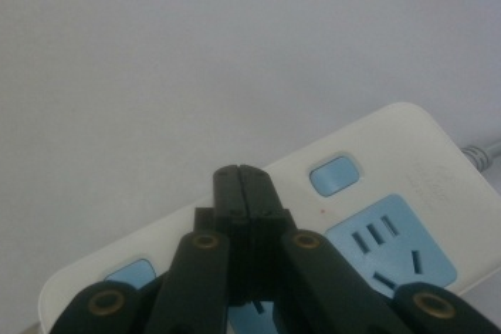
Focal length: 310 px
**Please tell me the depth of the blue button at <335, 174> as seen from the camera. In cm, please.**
11.7 cm

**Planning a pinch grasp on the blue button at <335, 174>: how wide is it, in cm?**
1.2 cm

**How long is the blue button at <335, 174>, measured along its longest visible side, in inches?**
0.7 in

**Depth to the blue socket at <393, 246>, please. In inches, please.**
4.2 in

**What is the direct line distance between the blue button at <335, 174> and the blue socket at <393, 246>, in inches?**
1.2 in

